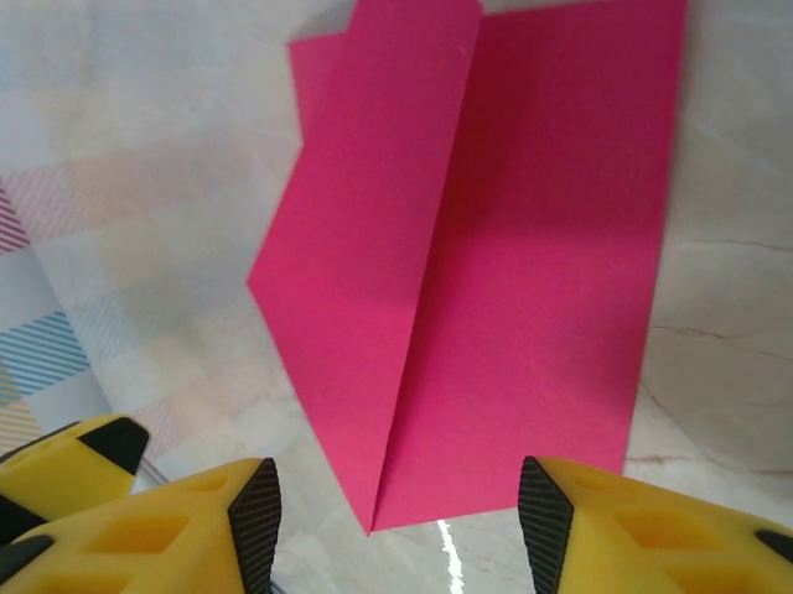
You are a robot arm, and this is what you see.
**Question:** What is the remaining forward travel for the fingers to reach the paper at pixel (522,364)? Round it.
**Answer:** Depth-wise, along the approach, the paper at pixel (522,364) lies in front of the fingers by 1in.

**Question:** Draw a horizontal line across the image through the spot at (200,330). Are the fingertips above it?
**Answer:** No.

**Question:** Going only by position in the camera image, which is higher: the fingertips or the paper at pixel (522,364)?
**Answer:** In the camera image, the paper at pixel (522,364) appears higher than the fingertips.

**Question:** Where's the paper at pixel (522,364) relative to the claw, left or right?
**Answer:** Measured against the claw, the paper at pixel (522,364) lies right.

